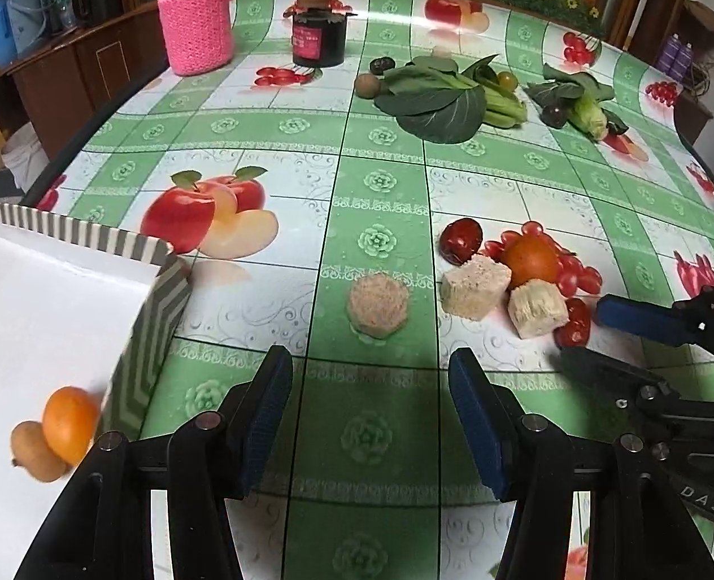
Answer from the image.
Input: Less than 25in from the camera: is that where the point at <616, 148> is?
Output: Yes
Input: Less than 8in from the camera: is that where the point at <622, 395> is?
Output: Yes
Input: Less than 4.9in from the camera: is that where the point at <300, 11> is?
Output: No
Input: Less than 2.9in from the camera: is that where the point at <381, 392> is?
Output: No
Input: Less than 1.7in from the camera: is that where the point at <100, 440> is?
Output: No
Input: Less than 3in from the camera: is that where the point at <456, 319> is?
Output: No
